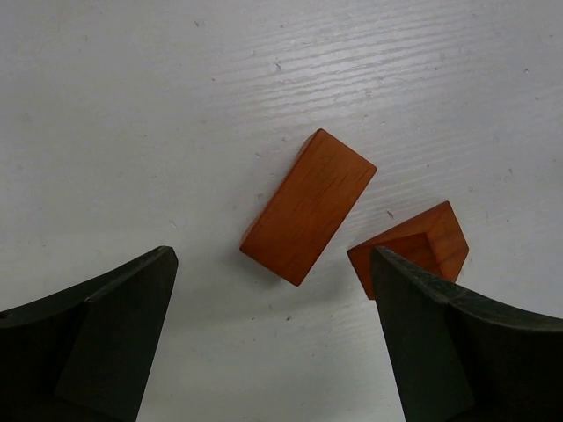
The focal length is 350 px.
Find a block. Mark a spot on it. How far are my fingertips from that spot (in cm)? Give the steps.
Where the fingertips would meet: pixel (270, 253), depth ≈ 14.9 cm
Block: pixel (329, 176), depth ≈ 13.7 cm
Forward = object depth − fingertip depth = 13.7 − 14.9 = -1.2 cm
Right of the fingertips ≈ 2.4 cm
Down from the fingertips ≈ -3.2 cm
Distance = √(forward² + right² + down²) = √((-1.2)² + 2.4² + (-3.2)²) = 4.2 cm
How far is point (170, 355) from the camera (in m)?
0.17
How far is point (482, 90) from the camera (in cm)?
17.1
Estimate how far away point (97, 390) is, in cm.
8.9
